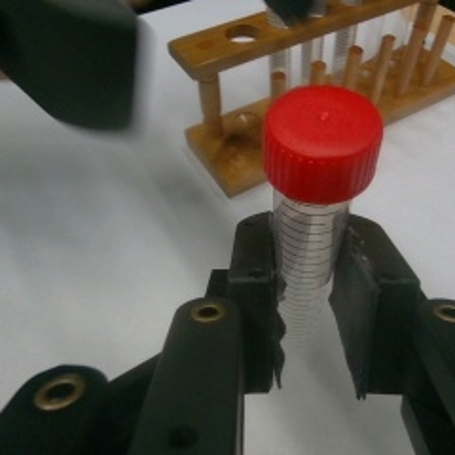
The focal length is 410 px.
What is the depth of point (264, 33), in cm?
25.8
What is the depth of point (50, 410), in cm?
5.3
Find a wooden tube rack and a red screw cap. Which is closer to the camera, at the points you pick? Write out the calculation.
Wooden tube rack: at (406, 80), depth ≈ 32.0 cm
Red screw cap: at (323, 127), depth ≈ 6.5 cm
Compare the depths: 6.5 < 32.0
Closer: red screw cap
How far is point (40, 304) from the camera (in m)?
0.24
